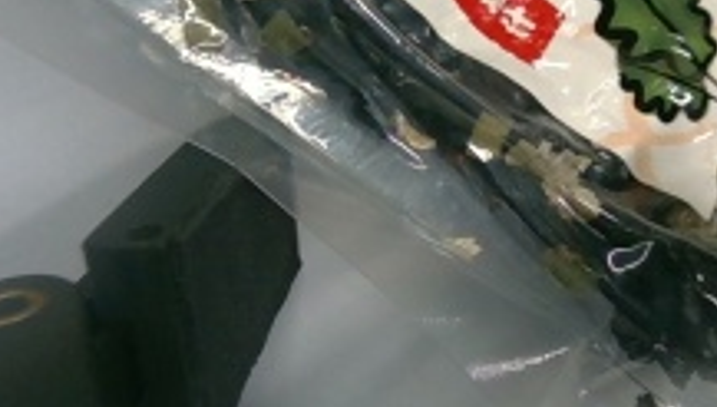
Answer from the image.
Check whether the distance from the camera to pixel <520, 352> is below 50 mm. Return a boolean.
false
Range to pixel <127, 64>?
~106 mm
In this picture, how far from the camera is pixel <308, 4>?
~98 mm
Straight-line distance, pixel <308, 4> to pixel <74, 243>?
~43 mm
please estimate depth for pixel <480, 368>
~105 mm
Depth reading at pixel <424, 97>?
~98 mm
What's the camera's distance to pixel <649, 302>?
~91 mm
